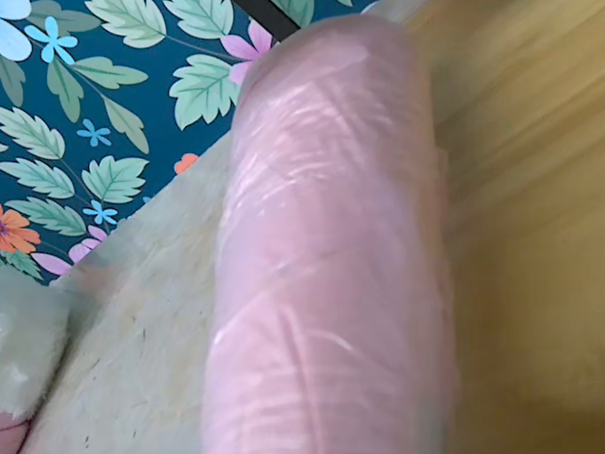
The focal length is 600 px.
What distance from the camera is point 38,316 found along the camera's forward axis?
1.357ft

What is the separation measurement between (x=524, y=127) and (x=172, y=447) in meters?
0.19

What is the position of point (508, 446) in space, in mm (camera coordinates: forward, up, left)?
(135, -45, -46)

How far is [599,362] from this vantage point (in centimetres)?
12.7

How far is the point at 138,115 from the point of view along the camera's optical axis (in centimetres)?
47.6

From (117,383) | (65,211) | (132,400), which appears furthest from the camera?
(65,211)

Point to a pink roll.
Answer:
(321, 314)

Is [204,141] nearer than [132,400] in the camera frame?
No

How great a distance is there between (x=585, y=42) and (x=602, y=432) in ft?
0.34

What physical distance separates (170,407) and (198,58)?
0.24 metres

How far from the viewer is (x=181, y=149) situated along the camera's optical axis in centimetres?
49.5

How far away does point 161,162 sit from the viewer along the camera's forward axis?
0.51 meters

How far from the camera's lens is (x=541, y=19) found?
0.19 metres

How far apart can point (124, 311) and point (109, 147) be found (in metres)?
0.16

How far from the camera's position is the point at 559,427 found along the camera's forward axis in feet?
0.42

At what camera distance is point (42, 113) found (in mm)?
488

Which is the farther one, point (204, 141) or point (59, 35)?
point (204, 141)

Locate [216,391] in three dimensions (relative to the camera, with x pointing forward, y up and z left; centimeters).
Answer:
(9.3, -2.3, 1.3)
